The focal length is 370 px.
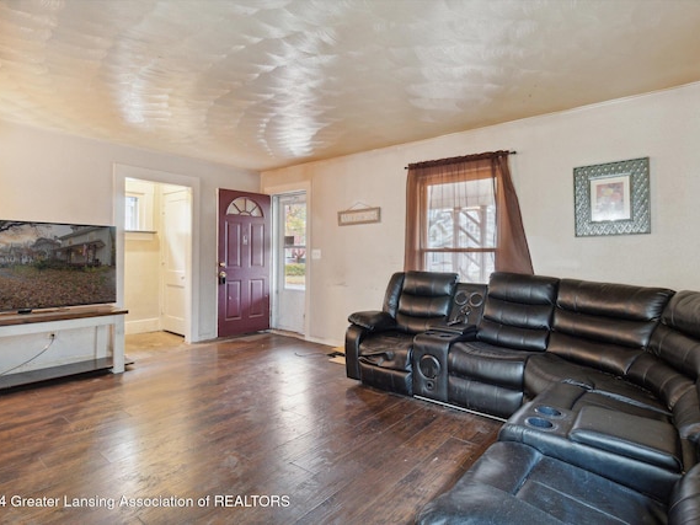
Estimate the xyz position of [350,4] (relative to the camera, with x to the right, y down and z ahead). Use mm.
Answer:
(3, -1268, 1817)

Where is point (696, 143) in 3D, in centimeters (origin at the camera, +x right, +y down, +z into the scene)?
(249, -86, 255)

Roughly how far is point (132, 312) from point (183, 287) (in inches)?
37.1

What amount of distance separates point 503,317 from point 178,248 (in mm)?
4709

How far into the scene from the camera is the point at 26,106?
3232 mm

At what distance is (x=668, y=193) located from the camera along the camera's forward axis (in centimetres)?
266

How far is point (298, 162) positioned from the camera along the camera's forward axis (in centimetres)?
515

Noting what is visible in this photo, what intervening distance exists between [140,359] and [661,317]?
4870 mm

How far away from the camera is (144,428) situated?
2580 millimetres

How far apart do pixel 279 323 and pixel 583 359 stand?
4313mm

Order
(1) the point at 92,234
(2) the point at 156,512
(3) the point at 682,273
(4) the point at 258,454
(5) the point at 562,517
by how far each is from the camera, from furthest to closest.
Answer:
(1) the point at 92,234 → (3) the point at 682,273 → (4) the point at 258,454 → (2) the point at 156,512 → (5) the point at 562,517

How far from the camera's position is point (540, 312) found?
9.43 ft

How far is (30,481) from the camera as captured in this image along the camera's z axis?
201 centimetres

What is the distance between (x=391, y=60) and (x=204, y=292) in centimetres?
396

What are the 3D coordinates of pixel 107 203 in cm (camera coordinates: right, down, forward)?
(-269, -66, 424)

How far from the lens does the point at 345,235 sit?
15.7ft

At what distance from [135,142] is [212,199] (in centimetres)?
120

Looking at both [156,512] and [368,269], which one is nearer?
[156,512]

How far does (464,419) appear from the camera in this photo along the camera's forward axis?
2673 mm

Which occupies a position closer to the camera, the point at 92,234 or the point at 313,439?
the point at 313,439

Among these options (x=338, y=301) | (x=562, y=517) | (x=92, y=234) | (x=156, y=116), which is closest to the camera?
(x=562, y=517)

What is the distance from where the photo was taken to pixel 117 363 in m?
3.85

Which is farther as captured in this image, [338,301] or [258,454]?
[338,301]
